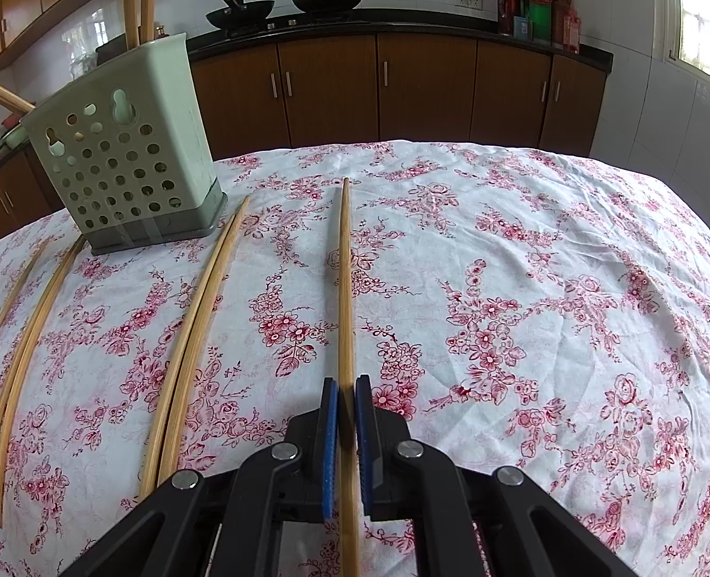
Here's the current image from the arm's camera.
Point column 179, row 218 appears at a camera distance of 202 millimeters.
The range from the camera to point column 362, row 575 is 77 millimeters.
The real-world distance between point column 484, row 436 and point column 471, row 473 is approximately 46 millimeters.
Looking through the camera, point column 484, row 436 is about 111 millimeters away.
Looking through the camera, point column 363, row 355 is about 142 millimeters away.
